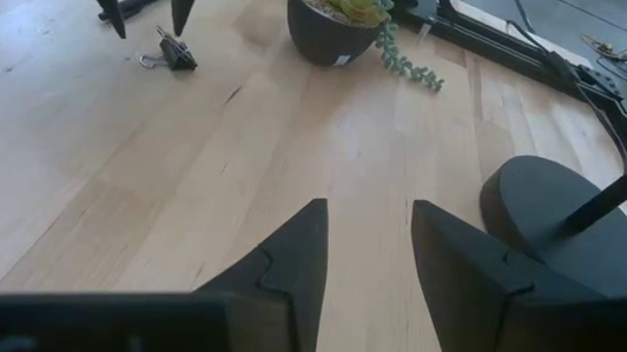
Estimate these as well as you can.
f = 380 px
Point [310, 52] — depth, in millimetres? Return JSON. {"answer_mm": 378}
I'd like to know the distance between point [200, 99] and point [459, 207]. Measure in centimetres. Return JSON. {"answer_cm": 23.1}
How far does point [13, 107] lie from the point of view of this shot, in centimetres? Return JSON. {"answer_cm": 25.4}
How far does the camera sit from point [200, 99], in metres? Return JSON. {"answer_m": 0.309}
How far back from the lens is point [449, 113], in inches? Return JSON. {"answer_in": 16.1}
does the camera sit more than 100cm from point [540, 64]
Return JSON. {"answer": false}
